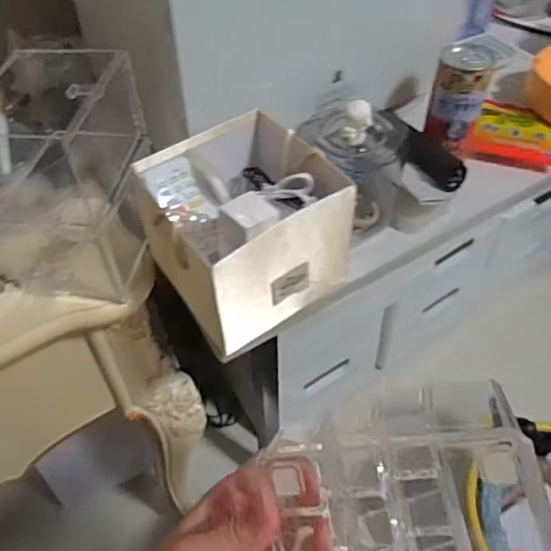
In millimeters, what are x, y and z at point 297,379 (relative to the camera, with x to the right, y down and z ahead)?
(32, 176, 1048)

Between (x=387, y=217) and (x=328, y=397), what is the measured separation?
61.7 centimetres

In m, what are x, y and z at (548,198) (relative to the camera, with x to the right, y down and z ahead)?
(0.556, -0.175, 1.153)

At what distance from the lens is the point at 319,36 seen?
50.1 cm

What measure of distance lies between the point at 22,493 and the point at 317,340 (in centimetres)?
60.4

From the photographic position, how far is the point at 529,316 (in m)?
1.358

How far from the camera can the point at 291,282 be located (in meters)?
0.448

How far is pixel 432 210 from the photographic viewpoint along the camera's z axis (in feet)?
1.801

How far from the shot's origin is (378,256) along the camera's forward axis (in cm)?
52.9

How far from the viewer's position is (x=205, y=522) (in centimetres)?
31.8

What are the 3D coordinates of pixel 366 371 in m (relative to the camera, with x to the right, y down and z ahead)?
(0.171, 0.170, 1.129)

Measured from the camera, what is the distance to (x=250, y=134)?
504 mm

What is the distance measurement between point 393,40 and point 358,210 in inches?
7.08

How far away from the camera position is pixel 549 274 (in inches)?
53.86

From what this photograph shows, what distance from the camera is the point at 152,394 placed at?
25.74 inches
